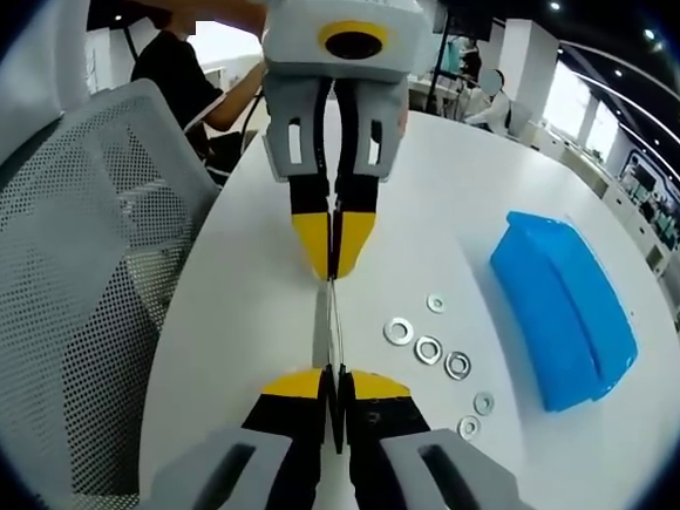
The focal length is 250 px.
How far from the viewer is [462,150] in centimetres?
42.4

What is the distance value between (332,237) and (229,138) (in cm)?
91.0

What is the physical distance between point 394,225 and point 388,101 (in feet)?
0.403

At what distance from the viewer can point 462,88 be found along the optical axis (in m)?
1.620

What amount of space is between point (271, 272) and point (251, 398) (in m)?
0.089

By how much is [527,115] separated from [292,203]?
2.800 meters

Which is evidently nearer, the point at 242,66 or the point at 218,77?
the point at 218,77

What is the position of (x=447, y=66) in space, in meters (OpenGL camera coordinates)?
(0.769, 1.360, -1.274)

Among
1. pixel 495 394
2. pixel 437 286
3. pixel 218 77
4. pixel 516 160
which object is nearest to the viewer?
pixel 495 394

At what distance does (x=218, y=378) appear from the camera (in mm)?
116

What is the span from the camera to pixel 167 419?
0.091m

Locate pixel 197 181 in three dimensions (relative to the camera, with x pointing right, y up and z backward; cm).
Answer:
(-14.7, 7.8, -22.0)

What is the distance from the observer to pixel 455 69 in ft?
4.148

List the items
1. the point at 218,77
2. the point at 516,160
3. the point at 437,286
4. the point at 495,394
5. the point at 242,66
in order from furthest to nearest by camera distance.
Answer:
the point at 242,66, the point at 218,77, the point at 516,160, the point at 437,286, the point at 495,394

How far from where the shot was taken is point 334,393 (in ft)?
0.379

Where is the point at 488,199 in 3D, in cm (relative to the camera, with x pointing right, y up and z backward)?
(20.4, 7.7, -29.2)

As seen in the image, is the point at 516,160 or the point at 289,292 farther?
the point at 516,160

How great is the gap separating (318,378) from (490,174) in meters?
0.430

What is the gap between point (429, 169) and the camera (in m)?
0.326

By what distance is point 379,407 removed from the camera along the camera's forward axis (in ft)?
0.245

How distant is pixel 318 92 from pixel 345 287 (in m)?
0.126

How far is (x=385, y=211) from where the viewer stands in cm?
23.8
